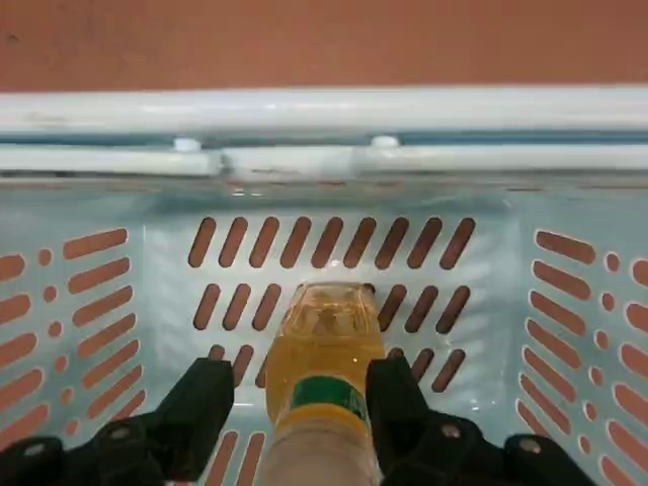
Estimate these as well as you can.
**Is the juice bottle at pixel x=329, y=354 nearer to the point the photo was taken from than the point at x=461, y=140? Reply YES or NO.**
NO

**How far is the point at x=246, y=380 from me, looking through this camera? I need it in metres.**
0.30 m

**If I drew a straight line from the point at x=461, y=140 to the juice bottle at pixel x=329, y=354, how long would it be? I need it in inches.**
5 in

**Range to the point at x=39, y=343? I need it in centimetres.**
19 cm

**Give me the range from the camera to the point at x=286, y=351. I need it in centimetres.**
19 cm

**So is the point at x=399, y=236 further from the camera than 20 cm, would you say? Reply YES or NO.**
YES

